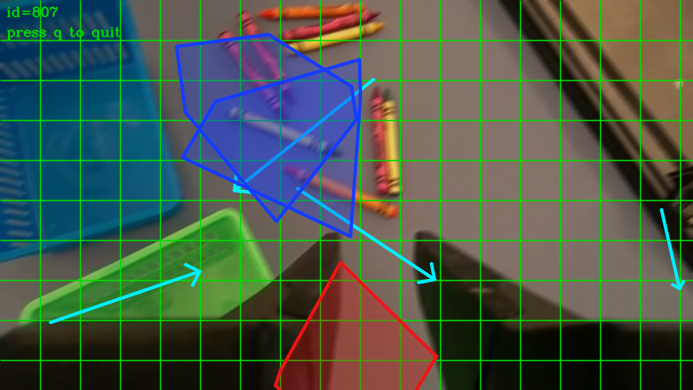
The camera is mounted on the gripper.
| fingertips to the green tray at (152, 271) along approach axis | 3.1 inches |
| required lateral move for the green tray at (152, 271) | left |
